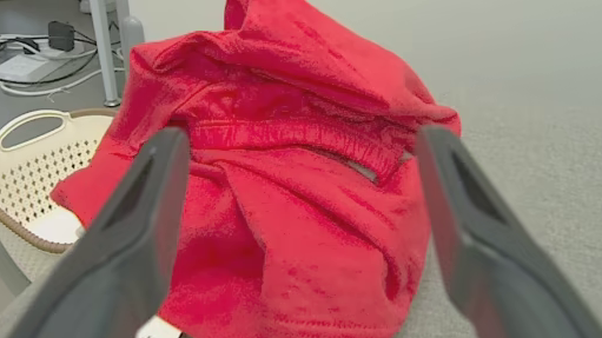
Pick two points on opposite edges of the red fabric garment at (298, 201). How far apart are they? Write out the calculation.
Physical size ≈ 19.5 cm
Endpoints: (127, 63), (414, 295)
Size in pixels = sqrt((414 - 127)^2 + (295 - 63)^2) = 369 px
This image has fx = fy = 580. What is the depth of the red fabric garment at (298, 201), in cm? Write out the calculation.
Depth = focal length * physical size / size in pixels = 580 * 19.5 / 369 = 30.7 cm
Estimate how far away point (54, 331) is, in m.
0.067
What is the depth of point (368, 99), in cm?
28.6
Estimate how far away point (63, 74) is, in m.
1.449
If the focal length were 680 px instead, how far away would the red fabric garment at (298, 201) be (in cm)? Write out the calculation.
Depth = focal length * physical size / size in pixels = 680 * 19.5 / 369 = 35.9 cm
